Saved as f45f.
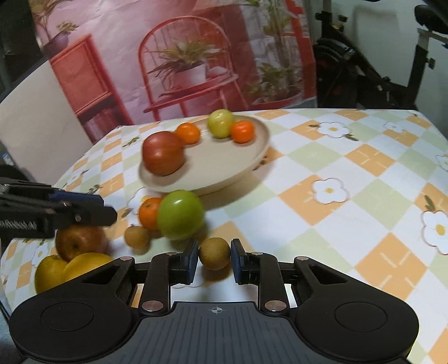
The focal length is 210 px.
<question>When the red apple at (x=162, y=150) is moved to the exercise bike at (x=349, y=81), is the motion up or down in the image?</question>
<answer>up</answer>
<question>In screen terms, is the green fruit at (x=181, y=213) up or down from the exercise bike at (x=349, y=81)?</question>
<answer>down</answer>
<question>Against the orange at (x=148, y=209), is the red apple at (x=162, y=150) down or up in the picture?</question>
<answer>up</answer>
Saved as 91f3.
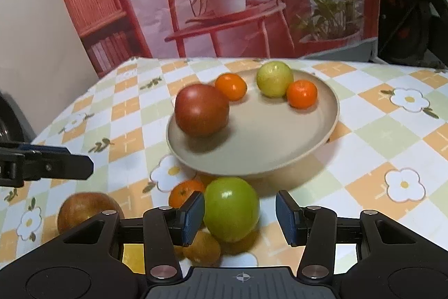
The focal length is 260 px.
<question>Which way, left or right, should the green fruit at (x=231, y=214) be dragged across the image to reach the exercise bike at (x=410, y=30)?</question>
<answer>right</answer>
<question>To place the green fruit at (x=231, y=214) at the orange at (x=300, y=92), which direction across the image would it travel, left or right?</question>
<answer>right</answer>
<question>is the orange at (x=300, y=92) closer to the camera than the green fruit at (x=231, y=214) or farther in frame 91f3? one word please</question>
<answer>farther</answer>
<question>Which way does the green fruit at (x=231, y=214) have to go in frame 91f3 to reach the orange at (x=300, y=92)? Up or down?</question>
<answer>up</answer>
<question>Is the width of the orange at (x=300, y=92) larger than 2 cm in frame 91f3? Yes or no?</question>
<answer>yes</answer>
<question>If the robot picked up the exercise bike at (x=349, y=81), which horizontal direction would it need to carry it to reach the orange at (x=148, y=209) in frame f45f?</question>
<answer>left</answer>
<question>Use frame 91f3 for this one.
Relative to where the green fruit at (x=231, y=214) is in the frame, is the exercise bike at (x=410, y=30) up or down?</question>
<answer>up</answer>
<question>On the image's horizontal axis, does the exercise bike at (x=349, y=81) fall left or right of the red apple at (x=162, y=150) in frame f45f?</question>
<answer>right</answer>
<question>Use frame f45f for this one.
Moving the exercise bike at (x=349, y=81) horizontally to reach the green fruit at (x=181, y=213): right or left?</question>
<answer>left</answer>
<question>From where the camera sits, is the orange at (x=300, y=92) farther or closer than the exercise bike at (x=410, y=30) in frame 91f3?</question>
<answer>closer</answer>
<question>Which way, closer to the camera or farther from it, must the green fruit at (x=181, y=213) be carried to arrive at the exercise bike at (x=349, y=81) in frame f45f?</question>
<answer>farther</answer>
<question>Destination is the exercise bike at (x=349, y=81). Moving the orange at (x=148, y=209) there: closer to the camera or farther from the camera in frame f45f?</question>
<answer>farther</answer>
